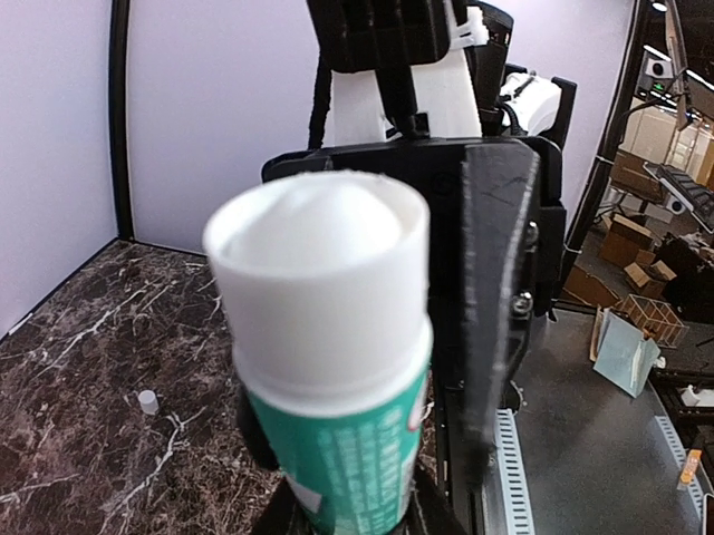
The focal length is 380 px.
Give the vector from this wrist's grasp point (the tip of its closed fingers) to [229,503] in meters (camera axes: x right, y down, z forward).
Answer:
(-0.133, 0.205, 0.264)

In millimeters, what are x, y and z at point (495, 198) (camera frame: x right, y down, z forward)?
(33, -16, 81)

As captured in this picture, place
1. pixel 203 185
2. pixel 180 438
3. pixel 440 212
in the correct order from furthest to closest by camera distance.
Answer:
1. pixel 203 185
2. pixel 180 438
3. pixel 440 212

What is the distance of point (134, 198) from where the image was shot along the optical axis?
817 mm

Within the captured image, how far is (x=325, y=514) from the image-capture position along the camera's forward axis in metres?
0.060

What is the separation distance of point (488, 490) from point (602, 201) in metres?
0.589

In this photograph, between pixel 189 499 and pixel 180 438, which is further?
pixel 180 438

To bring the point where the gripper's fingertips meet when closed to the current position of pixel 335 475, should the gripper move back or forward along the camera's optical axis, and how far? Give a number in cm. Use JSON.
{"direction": "back", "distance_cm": 4.1}

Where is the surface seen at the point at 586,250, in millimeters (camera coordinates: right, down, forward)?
(2276, -182, 3172)

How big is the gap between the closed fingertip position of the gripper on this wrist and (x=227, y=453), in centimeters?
39.0

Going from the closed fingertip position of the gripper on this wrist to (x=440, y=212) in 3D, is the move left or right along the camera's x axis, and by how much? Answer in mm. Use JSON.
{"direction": "right", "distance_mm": 25}

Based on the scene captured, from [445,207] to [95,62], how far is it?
824mm

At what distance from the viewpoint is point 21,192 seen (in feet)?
1.597

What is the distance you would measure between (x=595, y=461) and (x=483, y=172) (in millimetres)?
583

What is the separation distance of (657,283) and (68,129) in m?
3.772

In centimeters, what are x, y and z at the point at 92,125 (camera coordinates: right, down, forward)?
(-53.1, -29.9, 63.6)

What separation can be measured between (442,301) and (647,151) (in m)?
4.900

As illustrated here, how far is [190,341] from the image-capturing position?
0.560m

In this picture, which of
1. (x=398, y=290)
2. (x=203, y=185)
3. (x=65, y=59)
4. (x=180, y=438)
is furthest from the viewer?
(x=203, y=185)

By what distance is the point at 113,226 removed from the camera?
794 millimetres

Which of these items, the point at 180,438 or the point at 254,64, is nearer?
the point at 180,438

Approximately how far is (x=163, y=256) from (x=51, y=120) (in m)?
0.368

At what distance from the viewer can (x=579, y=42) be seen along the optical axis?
20.58 inches

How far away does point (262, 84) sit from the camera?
2.143ft

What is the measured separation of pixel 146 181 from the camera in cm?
78.9

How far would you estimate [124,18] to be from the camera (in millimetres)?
581
